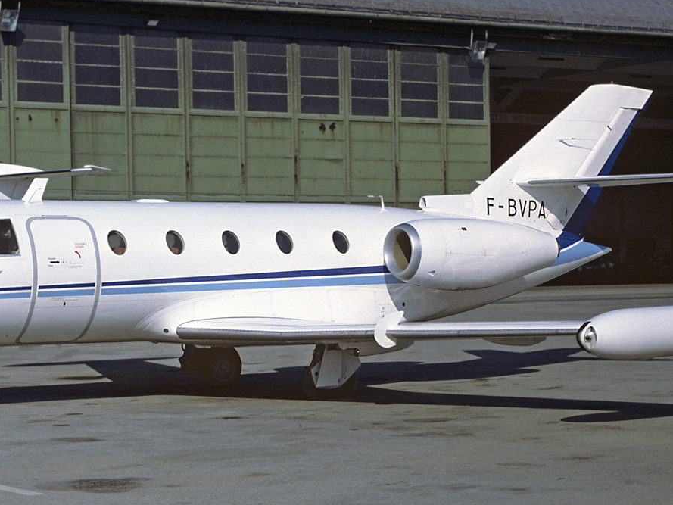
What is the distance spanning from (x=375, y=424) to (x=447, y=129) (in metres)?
41.3

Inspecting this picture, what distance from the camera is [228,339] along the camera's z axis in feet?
53.3

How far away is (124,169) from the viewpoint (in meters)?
48.6

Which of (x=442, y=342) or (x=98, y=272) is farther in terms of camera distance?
(x=442, y=342)

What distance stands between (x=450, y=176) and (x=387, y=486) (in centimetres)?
4531

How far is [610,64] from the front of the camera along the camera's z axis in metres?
64.7

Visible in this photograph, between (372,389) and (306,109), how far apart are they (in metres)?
34.4

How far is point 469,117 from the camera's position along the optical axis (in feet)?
181

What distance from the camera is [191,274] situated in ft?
55.8

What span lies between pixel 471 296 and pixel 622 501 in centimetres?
992

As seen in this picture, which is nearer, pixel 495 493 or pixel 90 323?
pixel 495 493

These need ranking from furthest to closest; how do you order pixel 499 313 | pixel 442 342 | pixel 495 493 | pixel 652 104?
pixel 652 104
pixel 499 313
pixel 442 342
pixel 495 493

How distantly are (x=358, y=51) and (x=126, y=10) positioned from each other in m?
10.7

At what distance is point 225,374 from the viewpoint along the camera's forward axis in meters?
18.6

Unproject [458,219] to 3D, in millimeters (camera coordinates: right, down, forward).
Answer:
(1877, -499, 18203)

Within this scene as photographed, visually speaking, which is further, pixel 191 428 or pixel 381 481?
pixel 191 428

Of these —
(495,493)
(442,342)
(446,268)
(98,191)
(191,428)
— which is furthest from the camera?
(98,191)

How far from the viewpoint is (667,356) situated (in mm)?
13624

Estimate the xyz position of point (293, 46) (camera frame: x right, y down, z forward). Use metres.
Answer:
(-1.89, -8.97, 51.41)

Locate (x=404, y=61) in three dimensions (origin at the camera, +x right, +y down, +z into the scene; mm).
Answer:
(3071, -8627, 53578)

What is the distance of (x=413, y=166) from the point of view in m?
54.0

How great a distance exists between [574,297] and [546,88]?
2306 cm

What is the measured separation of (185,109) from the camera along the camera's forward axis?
49.5 m
